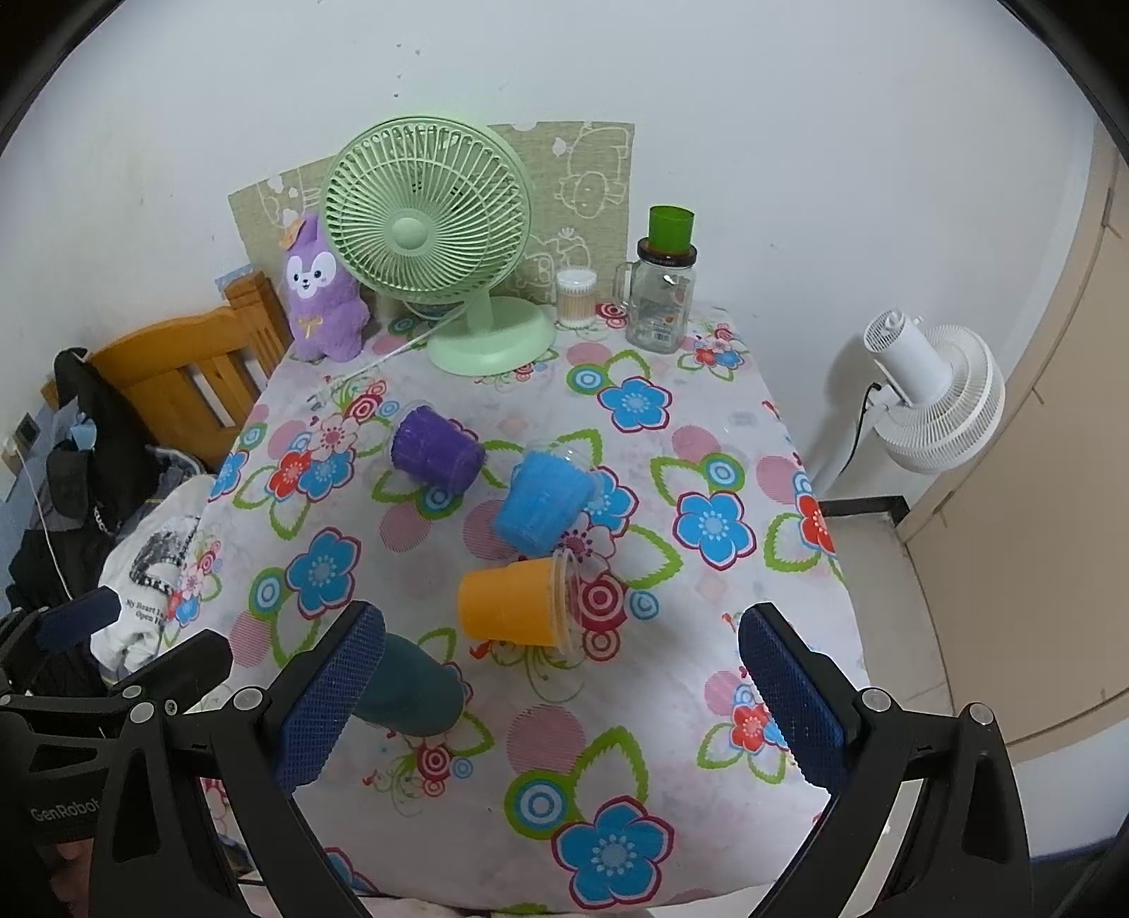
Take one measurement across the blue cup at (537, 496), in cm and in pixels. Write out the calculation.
Actual size ~ 6.2 cm
Edges: (512, 478), (573, 522)
Size in the image = sqrt((573 - 512)**2 + (522 - 478)**2) = 75 px
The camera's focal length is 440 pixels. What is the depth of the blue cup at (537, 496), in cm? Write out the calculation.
Distance = focal length * actual size / size in the image = 440 * 6.2 / 75 = 36.4 cm
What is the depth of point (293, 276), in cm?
48.3
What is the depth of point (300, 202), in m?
0.456
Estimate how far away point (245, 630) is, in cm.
32.9
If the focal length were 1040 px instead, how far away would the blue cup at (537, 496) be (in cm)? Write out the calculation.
Distance = focal length * actual size / size in the image = 1040 * 6.2 / 75 = 86.0 cm
